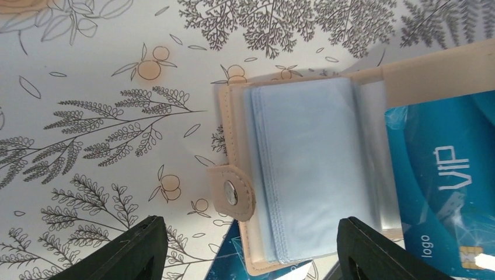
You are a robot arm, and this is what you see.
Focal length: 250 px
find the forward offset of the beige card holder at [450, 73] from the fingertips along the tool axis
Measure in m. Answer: 0.065 m
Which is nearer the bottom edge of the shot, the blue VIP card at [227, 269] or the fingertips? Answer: The blue VIP card at [227, 269]
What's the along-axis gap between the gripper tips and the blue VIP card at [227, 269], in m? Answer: 0.022 m
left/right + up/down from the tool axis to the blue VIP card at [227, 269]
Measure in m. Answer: Left by 0.013 m and down by 0.051 m
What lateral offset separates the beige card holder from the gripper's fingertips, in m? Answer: Right by 0.105 m
